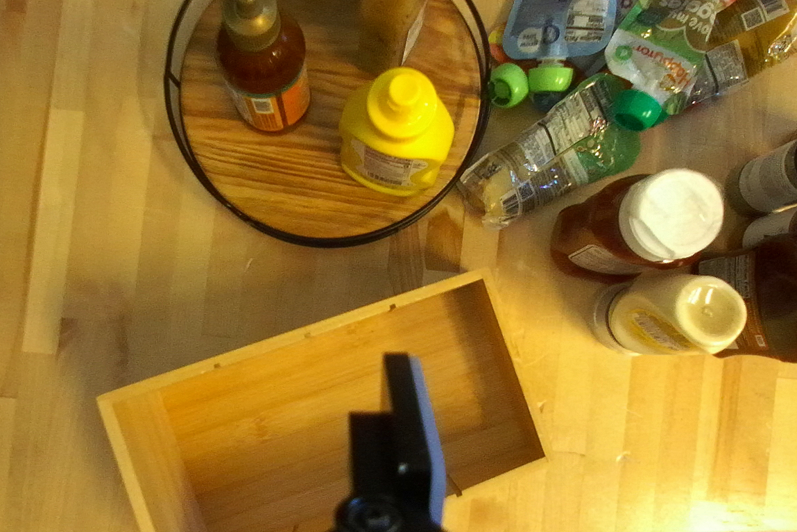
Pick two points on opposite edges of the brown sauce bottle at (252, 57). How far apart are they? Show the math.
True size: about 5.3 cm
Edges: (222, 69), (304, 38)
Apparent size = sqrt((304 - 222)^2 + (69 - 38)^2) = 88 px
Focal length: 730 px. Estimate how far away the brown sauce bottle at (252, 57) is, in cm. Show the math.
Distance from the camera = focal length * true size / apparent size = 730 * 5.3 / 88 = 44.0 cm
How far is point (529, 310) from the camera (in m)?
0.57
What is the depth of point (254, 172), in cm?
55.2
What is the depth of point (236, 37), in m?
0.41
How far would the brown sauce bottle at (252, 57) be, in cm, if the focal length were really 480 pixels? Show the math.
Distance from the camera = focal length * true size / apparent size = 480 * 5.3 / 88 = 28.9 cm
